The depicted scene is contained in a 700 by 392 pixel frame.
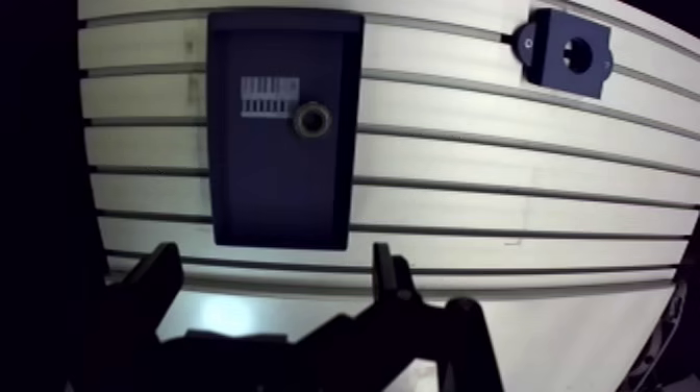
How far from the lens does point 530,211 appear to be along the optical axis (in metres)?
0.400

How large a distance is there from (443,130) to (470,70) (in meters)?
0.063

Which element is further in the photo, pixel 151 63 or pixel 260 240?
pixel 260 240

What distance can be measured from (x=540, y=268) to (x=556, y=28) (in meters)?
0.274

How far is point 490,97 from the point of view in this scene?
347 mm

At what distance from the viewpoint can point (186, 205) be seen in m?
0.378

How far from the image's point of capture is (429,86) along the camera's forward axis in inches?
13.45

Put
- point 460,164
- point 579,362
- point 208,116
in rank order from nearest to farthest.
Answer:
point 208,116, point 460,164, point 579,362

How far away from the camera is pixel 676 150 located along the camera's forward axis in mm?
377

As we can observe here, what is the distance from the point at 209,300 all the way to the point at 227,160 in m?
0.162

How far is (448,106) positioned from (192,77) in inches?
9.21

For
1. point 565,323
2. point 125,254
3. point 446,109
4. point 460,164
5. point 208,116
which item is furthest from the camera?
point 565,323

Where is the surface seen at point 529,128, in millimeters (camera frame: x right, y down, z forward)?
(182, -77, 361)

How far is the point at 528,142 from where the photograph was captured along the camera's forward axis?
374mm

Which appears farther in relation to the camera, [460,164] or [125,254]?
[125,254]

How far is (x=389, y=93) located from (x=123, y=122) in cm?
25.8

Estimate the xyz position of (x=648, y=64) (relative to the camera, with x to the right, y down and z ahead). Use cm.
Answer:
(33.9, -16.0, 33.1)

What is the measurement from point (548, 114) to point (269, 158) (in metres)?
0.276

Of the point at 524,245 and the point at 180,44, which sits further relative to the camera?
the point at 524,245

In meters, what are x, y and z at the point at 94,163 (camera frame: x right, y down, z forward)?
(-0.259, -0.045, 0.351)

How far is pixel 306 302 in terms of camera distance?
16.45 inches

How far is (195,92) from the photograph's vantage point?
33.2 cm

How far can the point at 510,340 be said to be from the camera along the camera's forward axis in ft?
1.535
